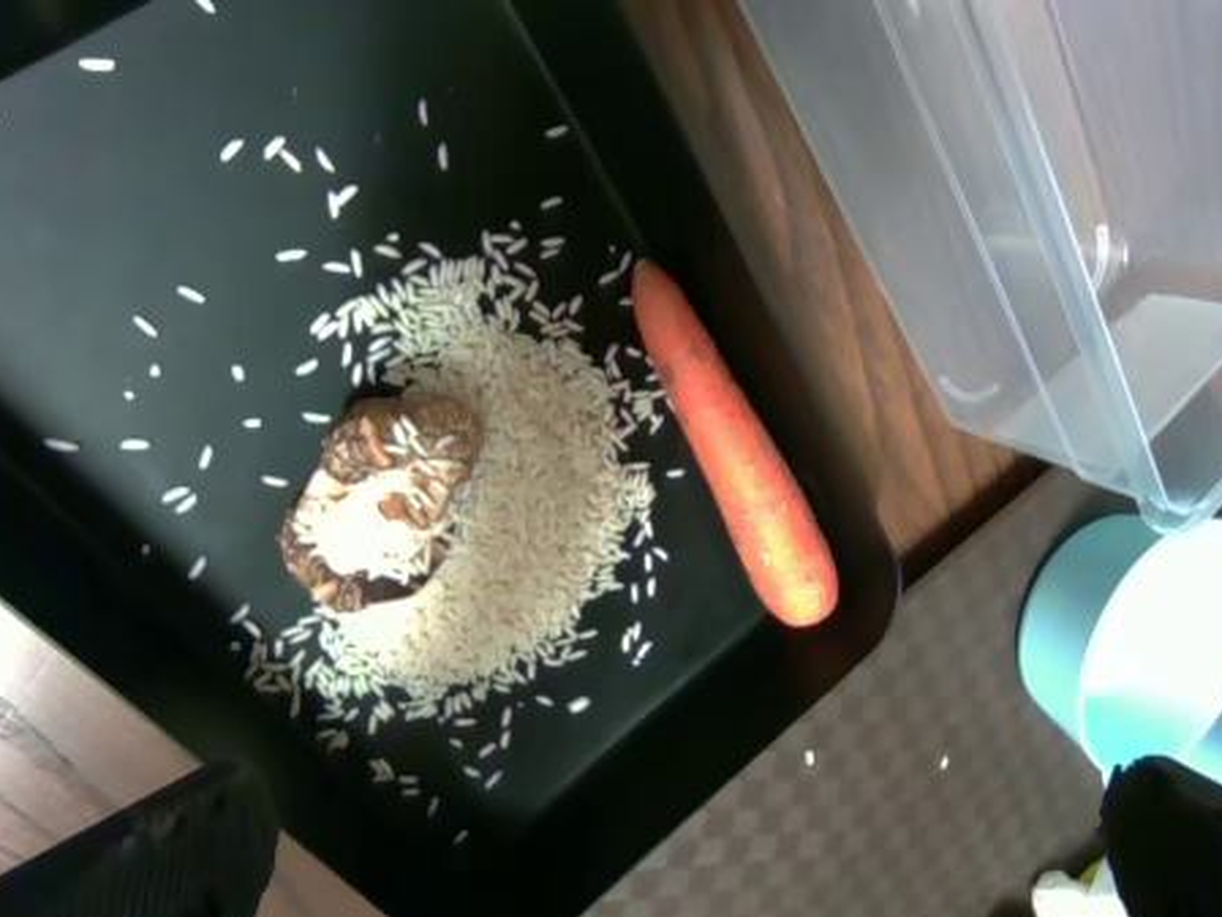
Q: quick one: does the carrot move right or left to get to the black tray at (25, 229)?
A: left
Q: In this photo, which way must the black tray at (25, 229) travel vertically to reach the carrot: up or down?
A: down
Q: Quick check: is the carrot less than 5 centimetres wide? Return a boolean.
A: true
